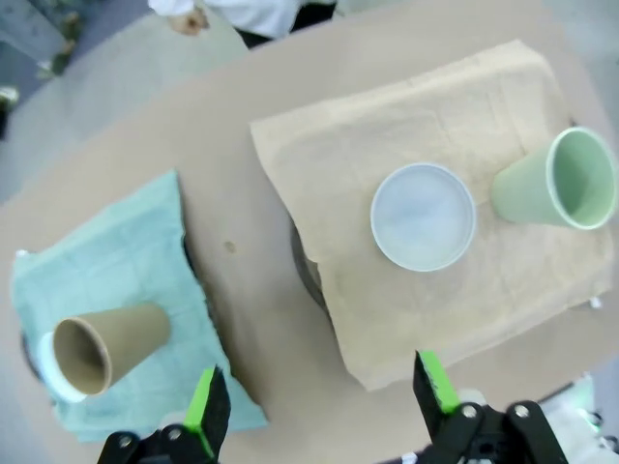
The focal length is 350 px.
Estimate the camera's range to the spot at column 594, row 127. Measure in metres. I'd estimate 0.402 m.
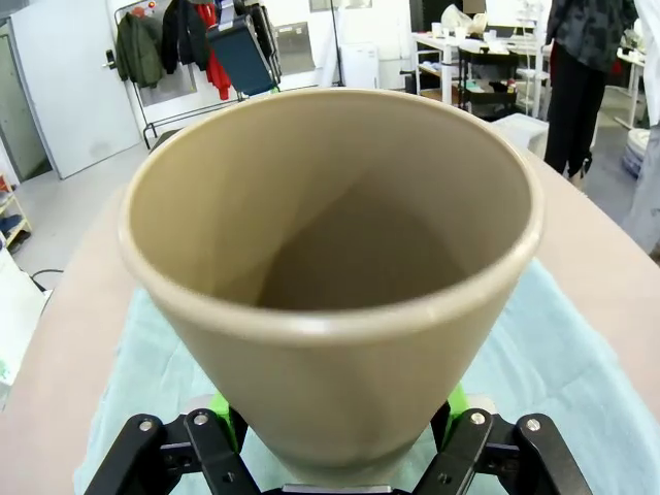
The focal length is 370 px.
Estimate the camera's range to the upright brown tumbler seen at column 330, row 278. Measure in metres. I'd estimate 0.134 m.
